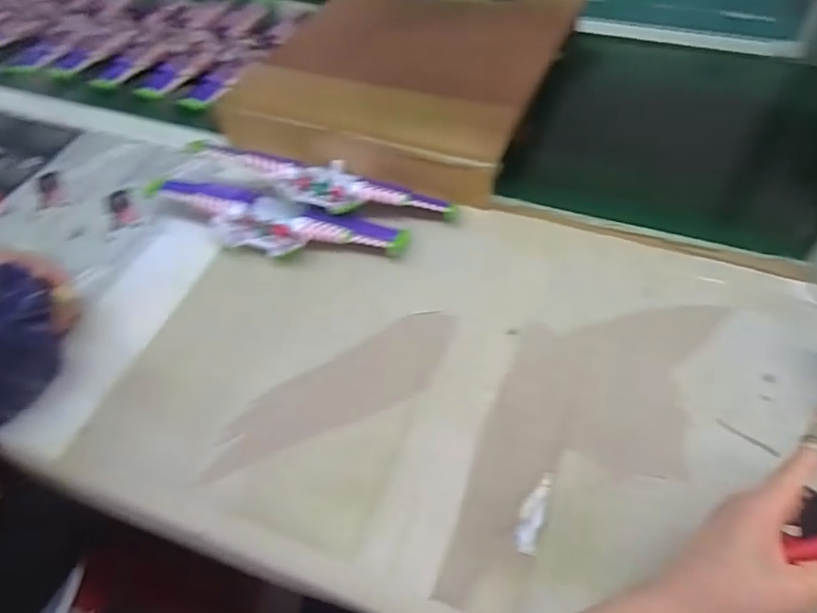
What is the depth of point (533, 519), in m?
0.429
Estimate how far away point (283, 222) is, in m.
0.591
